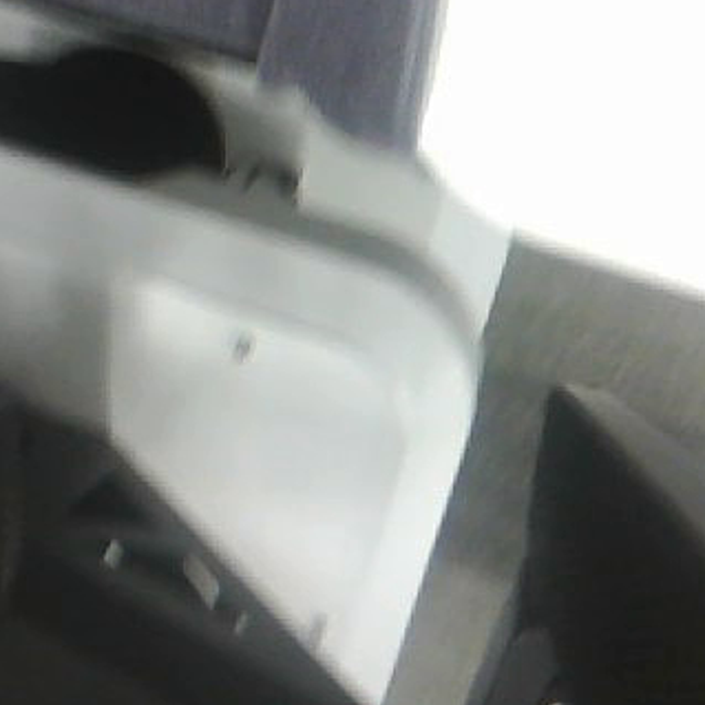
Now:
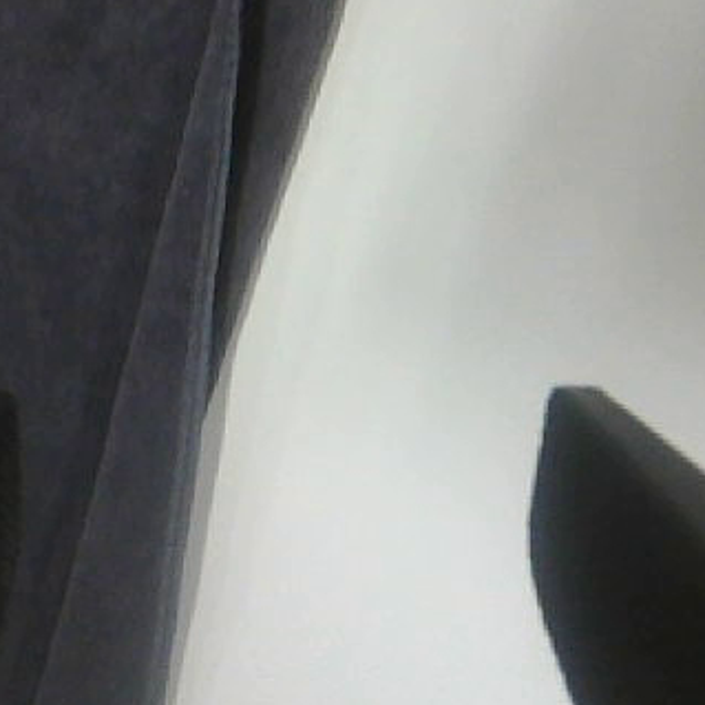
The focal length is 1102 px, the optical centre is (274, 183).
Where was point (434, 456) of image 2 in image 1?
out of view
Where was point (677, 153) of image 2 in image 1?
out of view
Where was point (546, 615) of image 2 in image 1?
on the gripper
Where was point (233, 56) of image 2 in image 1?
out of view
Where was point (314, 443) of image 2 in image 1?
out of view
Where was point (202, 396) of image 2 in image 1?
out of view
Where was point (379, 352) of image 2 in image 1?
out of view
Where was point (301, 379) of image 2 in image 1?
out of view
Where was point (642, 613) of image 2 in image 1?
on the gripper
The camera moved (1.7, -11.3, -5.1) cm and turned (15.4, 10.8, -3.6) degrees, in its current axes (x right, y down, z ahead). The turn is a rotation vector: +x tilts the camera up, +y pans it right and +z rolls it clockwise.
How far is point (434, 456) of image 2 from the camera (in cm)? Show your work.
Match in image 1: out of view, so can't triangulate
Depth by eye ≈ 26.7 cm
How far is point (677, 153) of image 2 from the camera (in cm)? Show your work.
Match in image 1: out of view, so can't triangulate
Depth by eye ≈ 25.3 cm
